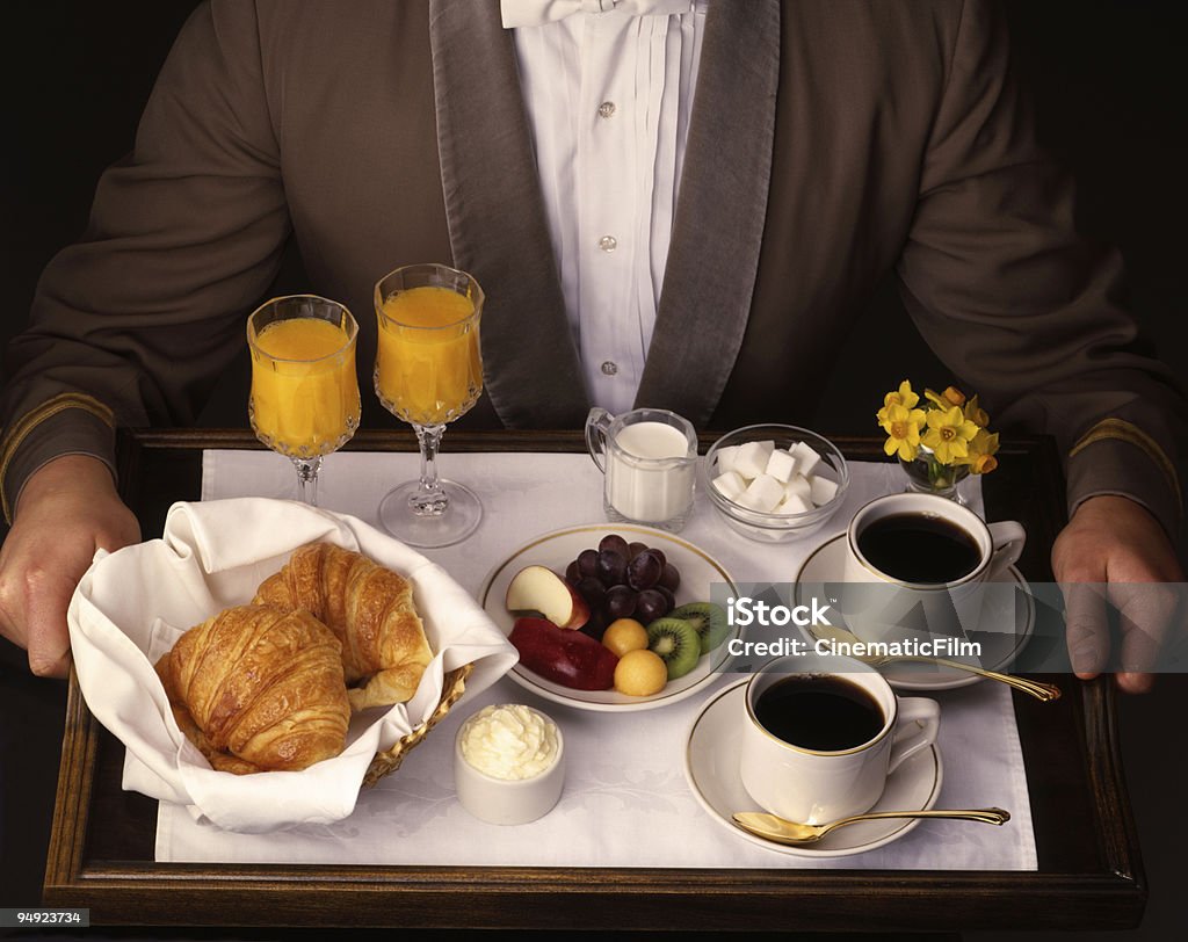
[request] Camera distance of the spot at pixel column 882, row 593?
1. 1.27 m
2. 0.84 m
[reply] 1
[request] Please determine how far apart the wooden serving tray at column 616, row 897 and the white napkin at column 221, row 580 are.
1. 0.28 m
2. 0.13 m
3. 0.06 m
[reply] 1
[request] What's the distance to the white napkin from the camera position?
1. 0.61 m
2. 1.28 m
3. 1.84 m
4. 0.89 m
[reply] 2
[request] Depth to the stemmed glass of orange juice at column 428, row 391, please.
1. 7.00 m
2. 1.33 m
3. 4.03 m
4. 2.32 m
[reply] 2
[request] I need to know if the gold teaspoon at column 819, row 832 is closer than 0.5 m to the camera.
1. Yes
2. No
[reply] 2
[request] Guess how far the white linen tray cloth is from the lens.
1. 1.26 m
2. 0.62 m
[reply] 1
